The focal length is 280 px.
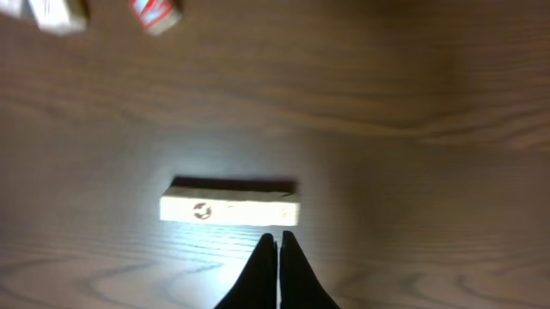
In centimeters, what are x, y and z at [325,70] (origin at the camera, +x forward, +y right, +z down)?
(31.4, 6.0, -9.3)

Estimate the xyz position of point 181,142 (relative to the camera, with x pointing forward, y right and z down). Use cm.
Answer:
(32.5, -10.6, -1.2)

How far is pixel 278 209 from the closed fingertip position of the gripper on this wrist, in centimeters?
22.4

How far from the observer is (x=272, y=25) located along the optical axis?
0.301 m

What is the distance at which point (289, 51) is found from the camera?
1.010ft

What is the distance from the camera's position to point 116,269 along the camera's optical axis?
35.7 centimetres

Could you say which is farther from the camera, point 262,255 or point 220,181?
point 220,181

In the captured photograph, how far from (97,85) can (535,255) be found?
23.81 inches

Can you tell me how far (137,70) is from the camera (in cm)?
30.5

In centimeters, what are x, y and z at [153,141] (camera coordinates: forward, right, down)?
(32.3, -13.8, -1.4)

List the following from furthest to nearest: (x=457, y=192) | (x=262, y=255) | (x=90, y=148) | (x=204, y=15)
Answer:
(x=457, y=192) → (x=90, y=148) → (x=204, y=15) → (x=262, y=255)

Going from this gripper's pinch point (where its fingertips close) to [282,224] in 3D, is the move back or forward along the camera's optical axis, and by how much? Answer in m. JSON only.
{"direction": "forward", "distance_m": 0.226}

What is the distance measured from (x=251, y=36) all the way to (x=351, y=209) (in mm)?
240

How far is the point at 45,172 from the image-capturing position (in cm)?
32.5

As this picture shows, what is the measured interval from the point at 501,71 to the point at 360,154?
189 millimetres

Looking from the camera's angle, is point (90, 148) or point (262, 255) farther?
point (90, 148)

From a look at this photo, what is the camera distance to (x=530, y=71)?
32.6 centimetres

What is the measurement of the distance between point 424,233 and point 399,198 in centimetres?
6.3

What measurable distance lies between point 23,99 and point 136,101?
0.402ft

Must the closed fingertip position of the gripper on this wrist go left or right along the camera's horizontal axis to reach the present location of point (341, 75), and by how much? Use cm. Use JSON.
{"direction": "right", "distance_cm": 7.9}

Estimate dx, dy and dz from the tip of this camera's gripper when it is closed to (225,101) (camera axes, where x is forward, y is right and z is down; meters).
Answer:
(0.223, -0.053, -0.094)

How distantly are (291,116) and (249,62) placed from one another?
0.077 m

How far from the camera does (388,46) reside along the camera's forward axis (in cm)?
31.3

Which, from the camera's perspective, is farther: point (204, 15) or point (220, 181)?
point (220, 181)

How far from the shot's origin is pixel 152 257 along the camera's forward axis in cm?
35.6

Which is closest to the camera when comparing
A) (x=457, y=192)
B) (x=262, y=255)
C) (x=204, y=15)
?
(x=262, y=255)

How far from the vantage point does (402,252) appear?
37.1 centimetres
